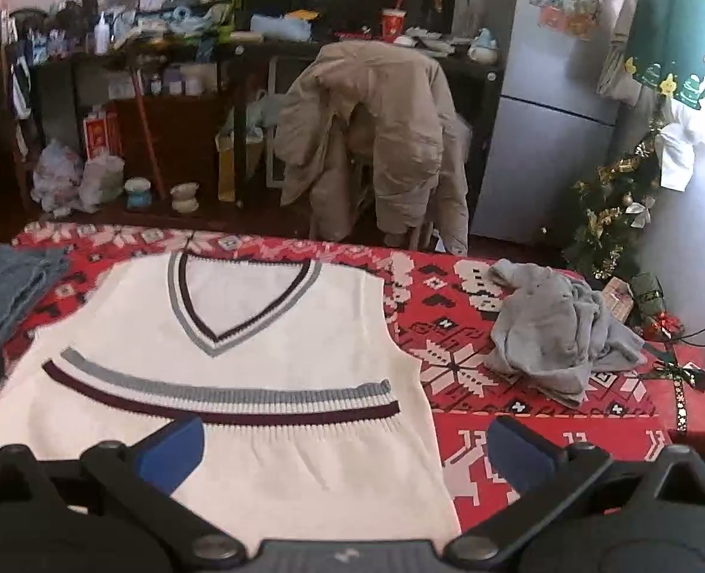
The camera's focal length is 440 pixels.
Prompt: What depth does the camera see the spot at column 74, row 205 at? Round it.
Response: ~1.8 meters

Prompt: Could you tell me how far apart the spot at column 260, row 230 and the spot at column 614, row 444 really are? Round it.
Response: ~1.5 meters

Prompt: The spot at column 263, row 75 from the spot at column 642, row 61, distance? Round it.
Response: ~1.5 meters

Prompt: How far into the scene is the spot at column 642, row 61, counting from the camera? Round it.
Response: ~1.0 meters

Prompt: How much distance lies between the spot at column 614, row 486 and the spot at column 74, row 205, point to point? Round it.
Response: ~2.2 meters

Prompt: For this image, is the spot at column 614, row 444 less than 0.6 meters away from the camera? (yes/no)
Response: yes

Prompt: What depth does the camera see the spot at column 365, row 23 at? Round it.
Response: ~1.7 meters

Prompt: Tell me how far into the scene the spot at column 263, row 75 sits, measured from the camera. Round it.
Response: ~1.8 meters

